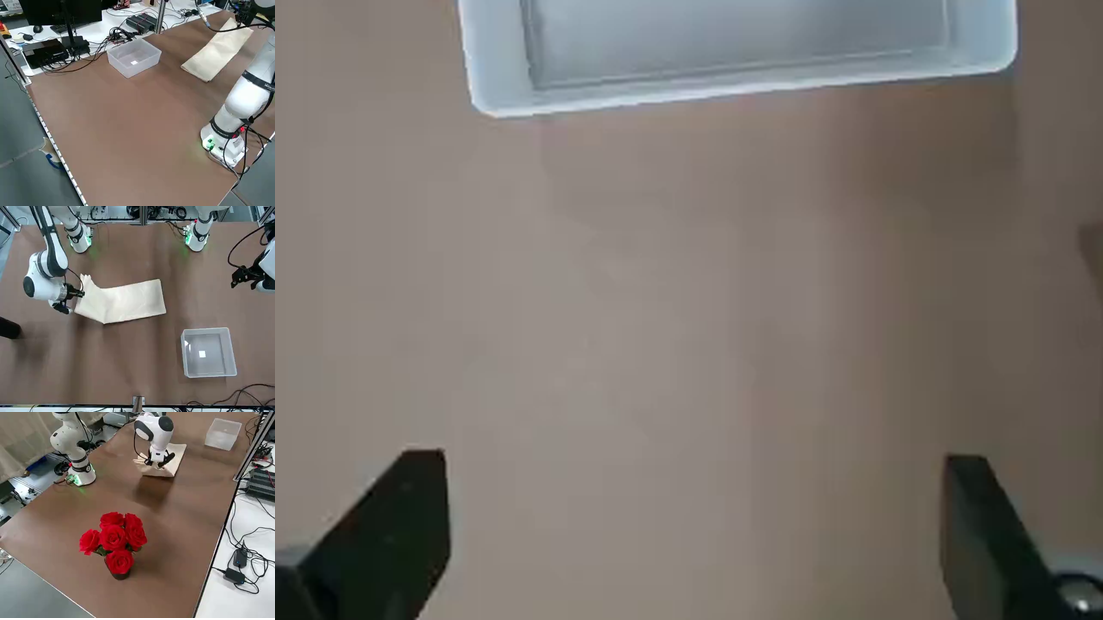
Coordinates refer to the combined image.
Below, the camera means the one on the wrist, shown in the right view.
Question: How far does the box @ (724, 84) sit from the gripper fingertips in centimetres?
Answer: 40.3 cm away.

